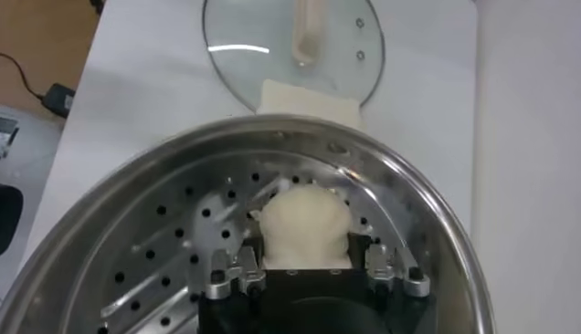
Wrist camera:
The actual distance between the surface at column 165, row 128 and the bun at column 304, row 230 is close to 25.8cm.
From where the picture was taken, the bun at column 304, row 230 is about 21.1cm away.
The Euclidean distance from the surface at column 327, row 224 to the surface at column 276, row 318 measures 9.4cm.
